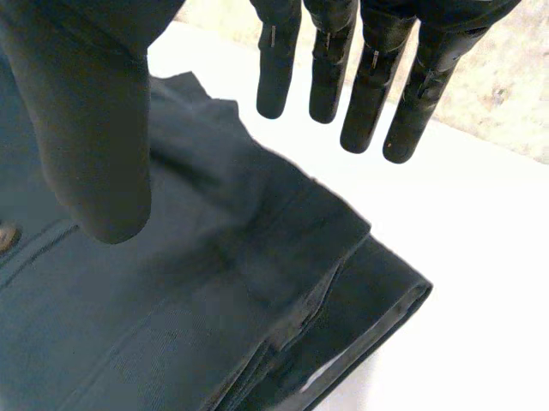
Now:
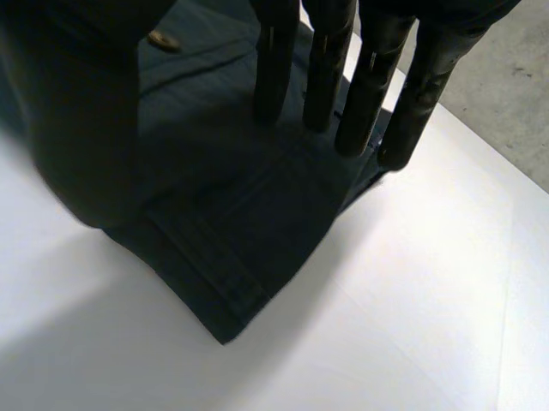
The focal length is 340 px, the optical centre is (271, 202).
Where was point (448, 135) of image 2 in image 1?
out of view
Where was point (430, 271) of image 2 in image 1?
out of view
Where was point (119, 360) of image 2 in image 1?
out of view
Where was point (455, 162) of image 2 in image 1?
out of view
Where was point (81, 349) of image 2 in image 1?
out of view
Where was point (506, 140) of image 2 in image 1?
out of view
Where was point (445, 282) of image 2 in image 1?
out of view
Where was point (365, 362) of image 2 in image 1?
out of view
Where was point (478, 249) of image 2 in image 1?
out of view
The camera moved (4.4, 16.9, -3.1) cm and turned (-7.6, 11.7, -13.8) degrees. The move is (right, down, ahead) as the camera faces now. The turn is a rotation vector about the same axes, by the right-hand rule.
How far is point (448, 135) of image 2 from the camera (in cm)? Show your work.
Match in image 1: out of view, so can't triangulate
Depth by eye ≈ 48.8 cm
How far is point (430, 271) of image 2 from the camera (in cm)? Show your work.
Match in image 1: out of view, so can't triangulate
Depth by eye ≈ 30.5 cm
